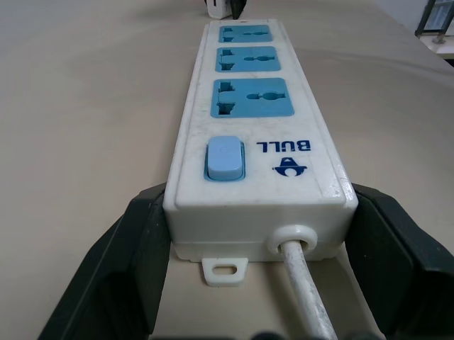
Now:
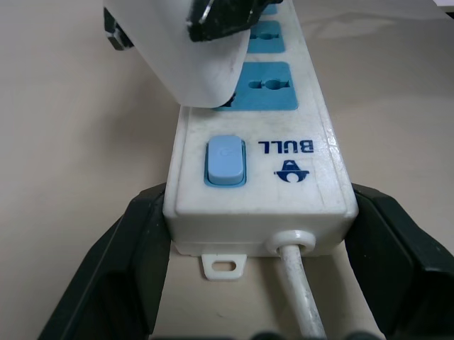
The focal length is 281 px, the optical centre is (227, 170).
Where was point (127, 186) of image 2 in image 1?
[132, 197]
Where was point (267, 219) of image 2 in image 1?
[268, 209]
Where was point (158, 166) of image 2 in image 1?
[163, 178]
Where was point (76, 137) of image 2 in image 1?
[86, 153]
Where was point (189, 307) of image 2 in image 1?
[189, 312]
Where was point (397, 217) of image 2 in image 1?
on the gripper
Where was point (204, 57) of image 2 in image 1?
moved
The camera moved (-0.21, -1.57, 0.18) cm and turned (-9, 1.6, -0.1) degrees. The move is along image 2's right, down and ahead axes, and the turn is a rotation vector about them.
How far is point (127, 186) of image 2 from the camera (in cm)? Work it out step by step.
In image 1: (132, 197)
Lens distortion: small
With the camera's turn undone = (132, 197) rotated by (9, -1.6, 0.1) degrees = (123, 153)
Shift in y = 153 - 186 = -33 px
Pixels from centre = 153 - 170 = -17 px
Depth = (focal length * move down - pixels from centre * move ahead) / shift = (281 * (-1.57) - (-17) * 0.18) / (-33) = (-441.17 - (-3.06)) / (-33) = -438.11 / (-33) = 13.3 cm
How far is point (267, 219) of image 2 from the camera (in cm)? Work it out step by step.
In image 1: (268, 209)
Lens distortion: small
With the camera's turn undone = (268, 209) rotated by (9, -1.6, 0.1) degrees = (260, 165)
Shift in y = 165 - 219 = -54 px
Pixels from centre = 165 - 170 = -5 px
Depth = (focal length * move down - pixels from centre * move ahead) / shift = (281 * (-1.57) - (-5) * 0.18) / (-54) = (-441.17 - (-0.9)) / (-54) = -440.27 / (-54) = 8.2 cm
